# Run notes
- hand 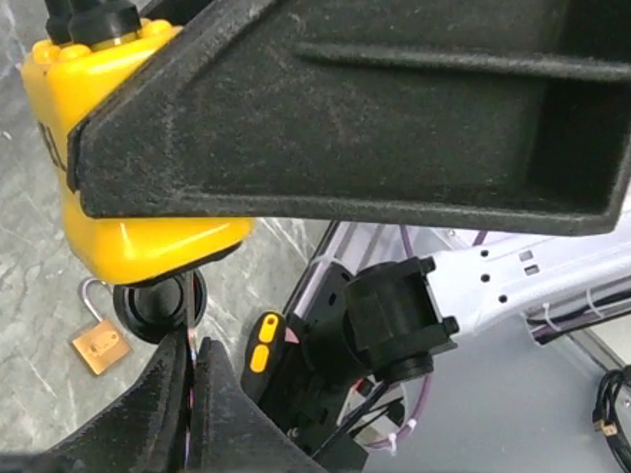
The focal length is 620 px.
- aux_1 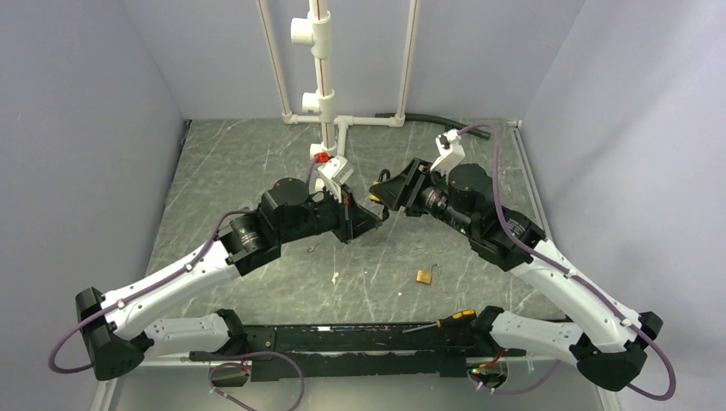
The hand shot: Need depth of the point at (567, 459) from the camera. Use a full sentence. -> From the look of it, the point at (567, 459) is 0.732 m from the camera.
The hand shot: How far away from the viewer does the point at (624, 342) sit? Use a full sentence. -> The point at (624, 342) lies at roughly 0.994 m from the camera.
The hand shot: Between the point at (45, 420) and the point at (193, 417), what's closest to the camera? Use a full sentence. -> Of the two, the point at (45, 420) and the point at (193, 417), the one nearest the camera is the point at (193, 417).
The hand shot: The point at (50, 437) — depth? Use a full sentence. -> Relative to the camera, the point at (50, 437) sits at a depth of 0.392 m.
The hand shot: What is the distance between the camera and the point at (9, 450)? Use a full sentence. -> Relative to the camera, the point at (9, 450) sits at a depth of 0.372 m.
